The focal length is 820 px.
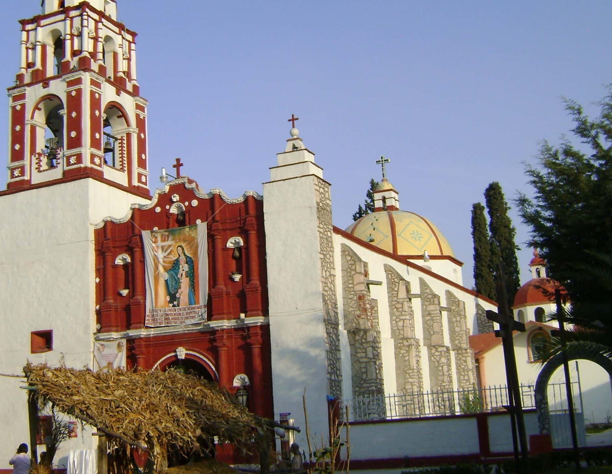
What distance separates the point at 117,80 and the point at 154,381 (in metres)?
20.9

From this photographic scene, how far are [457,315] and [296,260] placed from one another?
50.5 feet

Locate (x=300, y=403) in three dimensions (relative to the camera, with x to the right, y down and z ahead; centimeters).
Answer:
(-17, 481, 2393)

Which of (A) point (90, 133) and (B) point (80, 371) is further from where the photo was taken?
(A) point (90, 133)

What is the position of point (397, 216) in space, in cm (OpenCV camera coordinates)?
(472, -108, 4275)

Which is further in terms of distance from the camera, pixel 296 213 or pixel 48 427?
pixel 296 213

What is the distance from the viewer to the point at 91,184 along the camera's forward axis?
2797cm

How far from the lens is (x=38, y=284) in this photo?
1106 inches

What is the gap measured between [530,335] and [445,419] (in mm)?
18549

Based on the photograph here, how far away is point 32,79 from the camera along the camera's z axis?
3020 centimetres

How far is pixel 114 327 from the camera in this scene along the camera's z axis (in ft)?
88.2

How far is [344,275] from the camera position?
2657cm

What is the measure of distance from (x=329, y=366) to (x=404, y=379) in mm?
7416

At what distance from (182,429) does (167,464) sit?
2.97 ft

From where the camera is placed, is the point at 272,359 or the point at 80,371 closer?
the point at 80,371

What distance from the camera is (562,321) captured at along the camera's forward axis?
1805 centimetres

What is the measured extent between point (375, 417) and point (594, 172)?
32.4 feet

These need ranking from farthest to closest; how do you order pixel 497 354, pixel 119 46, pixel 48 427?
1. pixel 497 354
2. pixel 119 46
3. pixel 48 427

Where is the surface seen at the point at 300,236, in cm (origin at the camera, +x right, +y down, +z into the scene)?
(-18, -2, 2493)

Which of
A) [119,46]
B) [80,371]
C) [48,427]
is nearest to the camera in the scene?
[80,371]

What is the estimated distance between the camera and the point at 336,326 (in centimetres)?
2503

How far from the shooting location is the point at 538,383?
69.0ft

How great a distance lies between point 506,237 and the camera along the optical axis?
49473mm
